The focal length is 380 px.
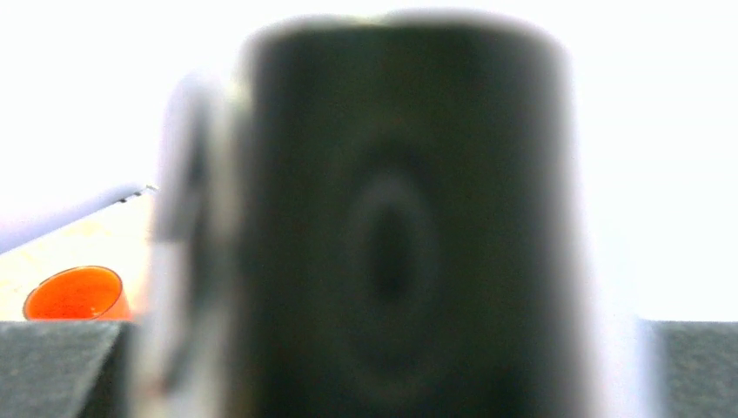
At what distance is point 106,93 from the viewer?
61.2cm

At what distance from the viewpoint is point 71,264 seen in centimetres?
54.1

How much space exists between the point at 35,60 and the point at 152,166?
232mm

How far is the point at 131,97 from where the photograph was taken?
64.1 centimetres

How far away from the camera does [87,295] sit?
17.50 inches

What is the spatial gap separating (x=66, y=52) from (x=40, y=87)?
0.203 ft

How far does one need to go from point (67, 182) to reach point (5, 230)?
0.106m

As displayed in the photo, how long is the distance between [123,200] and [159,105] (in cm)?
19.1

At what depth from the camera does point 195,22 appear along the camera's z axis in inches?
20.03

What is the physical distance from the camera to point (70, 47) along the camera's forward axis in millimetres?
542

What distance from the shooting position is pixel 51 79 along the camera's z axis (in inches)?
21.24

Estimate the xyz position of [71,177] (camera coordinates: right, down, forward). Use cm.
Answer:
(-50.6, -6.3, 62.0)

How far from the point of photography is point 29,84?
1.703 feet

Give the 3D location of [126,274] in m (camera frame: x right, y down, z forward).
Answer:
(-0.363, 0.086, 0.545)

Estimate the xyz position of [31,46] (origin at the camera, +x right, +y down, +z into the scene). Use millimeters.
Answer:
(-464, -227, 504)

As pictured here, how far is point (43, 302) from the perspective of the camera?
1.347 feet

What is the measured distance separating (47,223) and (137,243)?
166 mm
